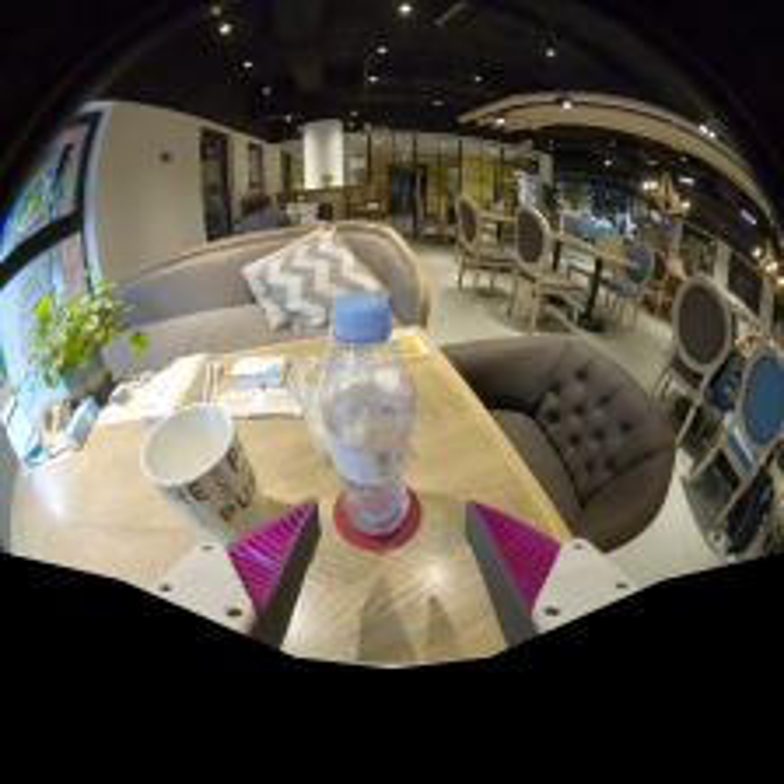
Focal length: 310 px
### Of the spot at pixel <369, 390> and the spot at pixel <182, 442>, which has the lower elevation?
spot at pixel <182, 442>

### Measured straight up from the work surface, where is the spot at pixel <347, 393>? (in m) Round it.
0.17

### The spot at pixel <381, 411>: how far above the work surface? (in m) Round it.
0.16

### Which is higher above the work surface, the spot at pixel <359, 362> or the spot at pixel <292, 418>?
spot at pixel <359, 362>

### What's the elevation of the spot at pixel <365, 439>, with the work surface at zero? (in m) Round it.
0.15

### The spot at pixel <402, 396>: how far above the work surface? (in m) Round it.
0.17

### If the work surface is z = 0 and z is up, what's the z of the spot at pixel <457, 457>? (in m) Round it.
0.00

